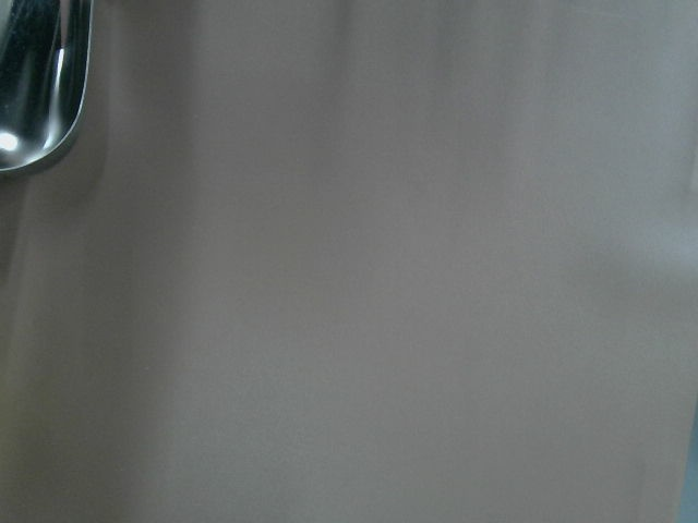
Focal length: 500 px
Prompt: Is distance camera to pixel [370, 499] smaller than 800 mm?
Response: Yes

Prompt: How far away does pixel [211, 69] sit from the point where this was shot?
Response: About 34.0 cm

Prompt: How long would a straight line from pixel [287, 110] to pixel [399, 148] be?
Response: About 8.2 cm

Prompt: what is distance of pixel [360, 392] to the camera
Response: About 36.6 cm

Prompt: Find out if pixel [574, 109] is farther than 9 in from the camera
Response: Yes

